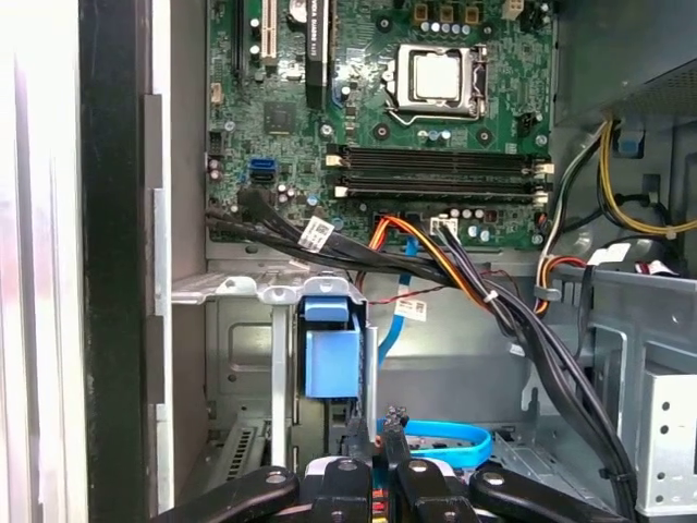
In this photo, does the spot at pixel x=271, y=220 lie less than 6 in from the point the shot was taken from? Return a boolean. false
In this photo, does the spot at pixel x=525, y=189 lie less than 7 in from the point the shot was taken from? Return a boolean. false
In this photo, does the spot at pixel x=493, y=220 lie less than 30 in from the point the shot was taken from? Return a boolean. true
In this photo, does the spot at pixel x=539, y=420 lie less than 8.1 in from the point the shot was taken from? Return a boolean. false
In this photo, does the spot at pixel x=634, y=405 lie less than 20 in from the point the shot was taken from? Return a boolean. true
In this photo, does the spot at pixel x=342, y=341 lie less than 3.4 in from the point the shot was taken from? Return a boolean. false
